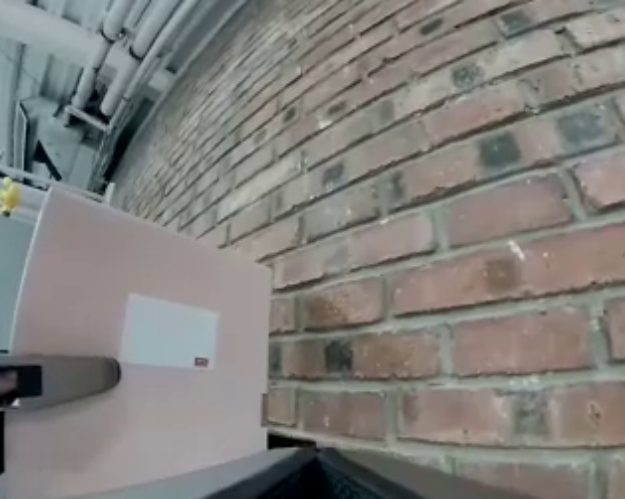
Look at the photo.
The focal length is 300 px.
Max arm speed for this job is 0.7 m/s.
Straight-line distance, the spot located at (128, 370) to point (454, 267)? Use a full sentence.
The 3D distance between the spot located at (128, 370) and point (454, 267) comes to 0.292 meters.
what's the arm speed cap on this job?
0.7 m/s
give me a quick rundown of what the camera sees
A weathered red brick wall fills most of the view, tilted by the wide-angle lens. On the left there's a flat pale pink panel with a white label, and a grey finger-like part reaches over it. White pipes run along the ceiling at top left.
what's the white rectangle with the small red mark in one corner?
It looks like a paper label stuck on the pale pink panel.
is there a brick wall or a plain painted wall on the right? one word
Brick
